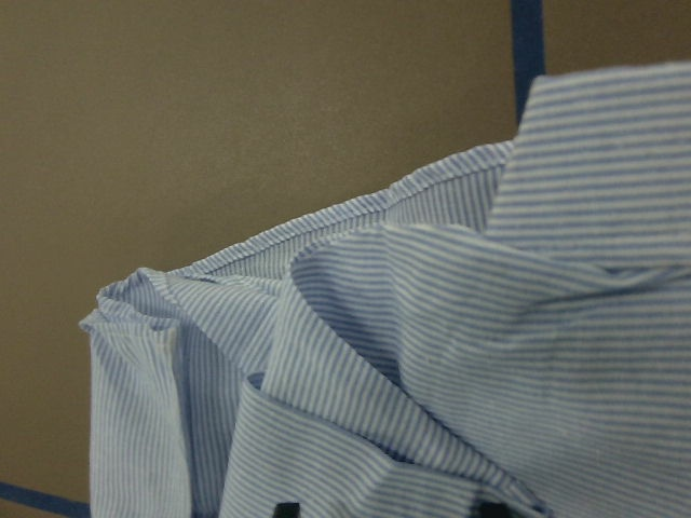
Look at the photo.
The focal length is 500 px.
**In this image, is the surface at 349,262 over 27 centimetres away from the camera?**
nope

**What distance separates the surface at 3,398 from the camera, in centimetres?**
around 29.0 centimetres

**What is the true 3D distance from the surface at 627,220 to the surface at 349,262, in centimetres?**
around 7.9 centimetres

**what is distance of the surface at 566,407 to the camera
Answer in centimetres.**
around 11.7 centimetres

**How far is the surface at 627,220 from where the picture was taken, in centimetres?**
around 10.1 centimetres

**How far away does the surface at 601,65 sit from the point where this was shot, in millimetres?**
around 158 millimetres

